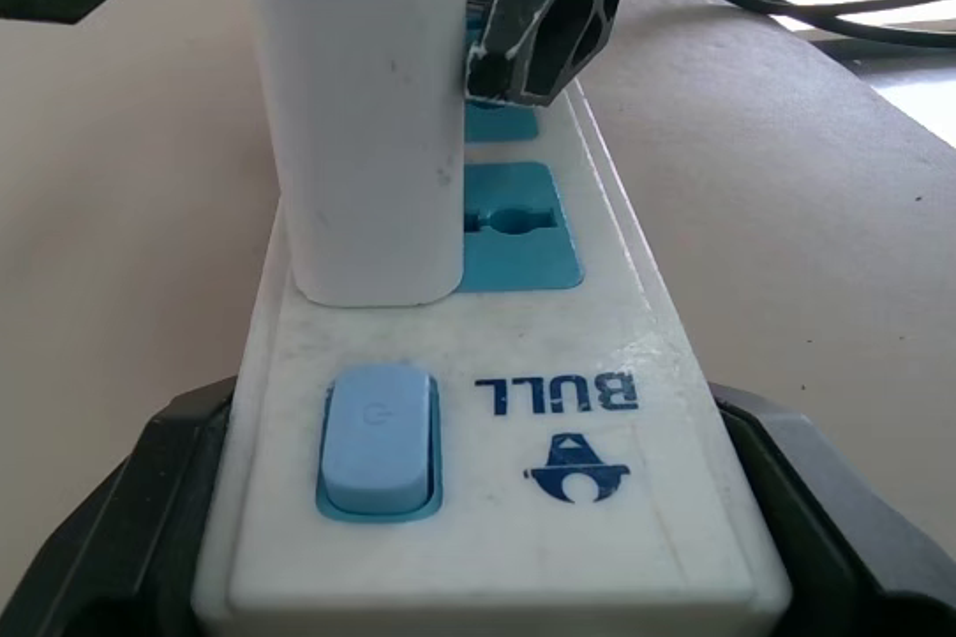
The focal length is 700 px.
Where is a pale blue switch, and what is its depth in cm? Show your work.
Position in the image: (378, 422)
Edge pixels: (325, 437), (429, 440)
Size in the image = sqrt((429 - 325)^2 + (440 - 437)^2) = 104 px
Actual size ≈ 1.1 cm
Distance from the camera = focal length * actual size / size in the image = 700 * 1.1 / 104 = 7.4 cm
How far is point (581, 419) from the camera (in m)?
0.07
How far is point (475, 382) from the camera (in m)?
0.08
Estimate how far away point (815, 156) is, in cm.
18.0
